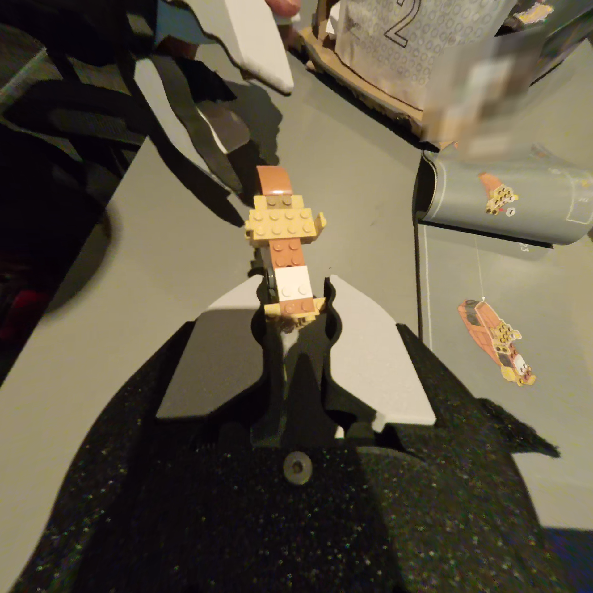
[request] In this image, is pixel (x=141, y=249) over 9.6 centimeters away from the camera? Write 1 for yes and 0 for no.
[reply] 1
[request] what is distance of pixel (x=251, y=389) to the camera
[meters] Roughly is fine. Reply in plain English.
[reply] Pixel (x=251, y=389) is at a depth of 0.07 meters.
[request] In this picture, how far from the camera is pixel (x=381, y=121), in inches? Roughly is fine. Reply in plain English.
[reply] The estimated depth of pixel (x=381, y=121) from the camera is 11 inches.
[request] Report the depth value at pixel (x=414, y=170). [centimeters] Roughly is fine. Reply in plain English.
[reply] The range from the camera to pixel (x=414, y=170) is 26 centimeters.
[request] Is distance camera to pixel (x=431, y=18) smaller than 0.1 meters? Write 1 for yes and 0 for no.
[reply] 0
